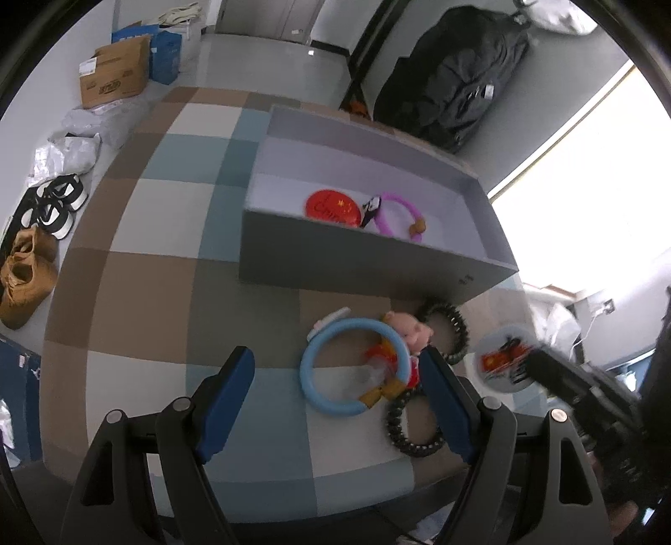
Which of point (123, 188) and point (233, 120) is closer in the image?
point (123, 188)

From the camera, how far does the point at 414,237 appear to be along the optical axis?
0.206 meters

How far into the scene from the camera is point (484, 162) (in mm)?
426

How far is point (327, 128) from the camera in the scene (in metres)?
0.152

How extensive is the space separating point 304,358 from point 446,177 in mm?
183

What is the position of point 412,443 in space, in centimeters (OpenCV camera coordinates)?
(4.8, 9.6, 13.3)

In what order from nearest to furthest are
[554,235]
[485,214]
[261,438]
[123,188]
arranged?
[261,438] < [123,188] < [485,214] < [554,235]

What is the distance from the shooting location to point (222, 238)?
0.494 feet

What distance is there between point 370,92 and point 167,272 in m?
1.306

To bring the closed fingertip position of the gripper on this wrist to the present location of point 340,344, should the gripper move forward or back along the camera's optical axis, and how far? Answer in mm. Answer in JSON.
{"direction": "forward", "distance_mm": 21}

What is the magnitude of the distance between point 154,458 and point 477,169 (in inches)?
24.84

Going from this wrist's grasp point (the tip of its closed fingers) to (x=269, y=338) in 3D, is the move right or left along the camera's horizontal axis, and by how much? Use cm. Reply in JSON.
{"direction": "left", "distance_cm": 3.6}

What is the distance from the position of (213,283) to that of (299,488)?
0.124 metres

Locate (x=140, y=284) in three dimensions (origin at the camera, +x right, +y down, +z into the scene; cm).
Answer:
(-11.2, -0.1, 11.8)

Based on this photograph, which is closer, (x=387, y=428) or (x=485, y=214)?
(x=387, y=428)

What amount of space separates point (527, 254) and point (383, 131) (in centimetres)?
67.0

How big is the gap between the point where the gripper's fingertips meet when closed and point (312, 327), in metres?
0.025

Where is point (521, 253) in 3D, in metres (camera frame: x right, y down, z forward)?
(0.578, -0.103, 0.647)

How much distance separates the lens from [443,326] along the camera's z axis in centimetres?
18.6

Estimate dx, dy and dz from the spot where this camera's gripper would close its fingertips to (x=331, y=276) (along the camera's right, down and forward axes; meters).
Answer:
(-0.002, -0.040, 0.013)

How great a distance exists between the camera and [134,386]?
0.096 metres

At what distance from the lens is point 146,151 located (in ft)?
0.494

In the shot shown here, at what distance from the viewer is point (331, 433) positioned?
4.95 inches

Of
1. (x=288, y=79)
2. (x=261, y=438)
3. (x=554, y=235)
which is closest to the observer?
(x=261, y=438)

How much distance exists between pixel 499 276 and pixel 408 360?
0.095m

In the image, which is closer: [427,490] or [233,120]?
[427,490]

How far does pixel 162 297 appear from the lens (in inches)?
4.78
